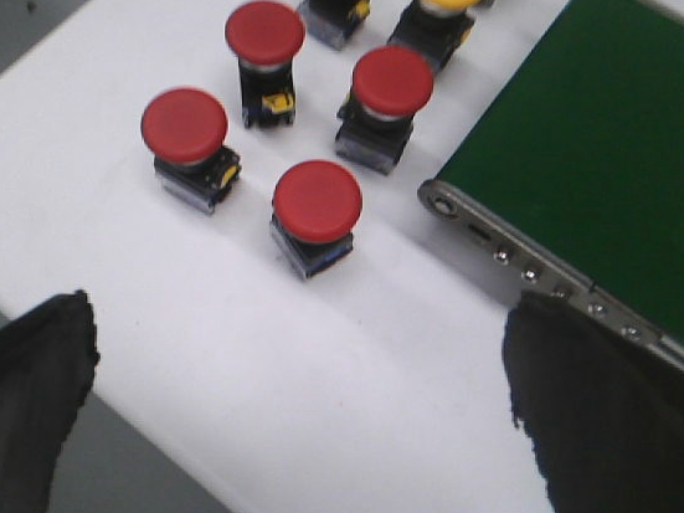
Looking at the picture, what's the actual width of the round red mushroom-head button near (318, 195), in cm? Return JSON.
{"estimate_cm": 3.8}
